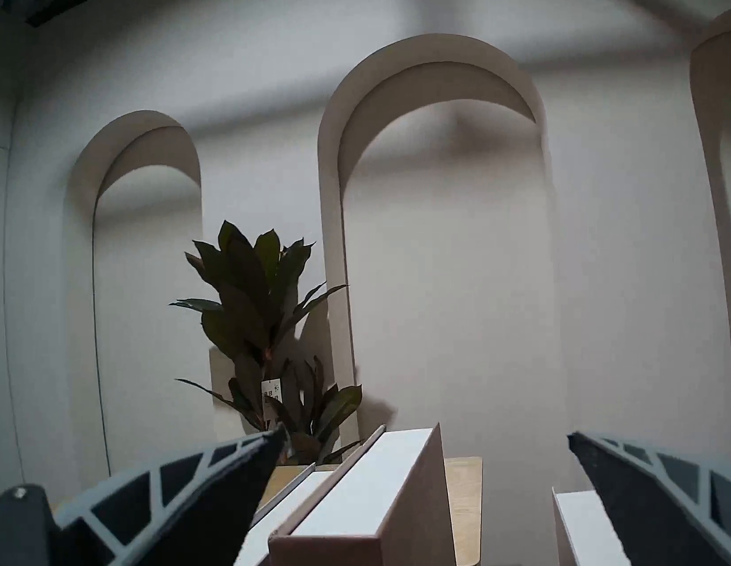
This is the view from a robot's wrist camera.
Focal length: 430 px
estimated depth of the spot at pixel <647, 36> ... 127 centimeters
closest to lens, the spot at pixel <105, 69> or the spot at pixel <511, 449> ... the spot at pixel <511, 449>
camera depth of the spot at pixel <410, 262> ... 165 centimeters
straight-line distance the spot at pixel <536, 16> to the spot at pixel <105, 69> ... 189 centimeters
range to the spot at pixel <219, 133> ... 173 centimeters
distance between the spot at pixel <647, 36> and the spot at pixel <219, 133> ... 159 centimeters
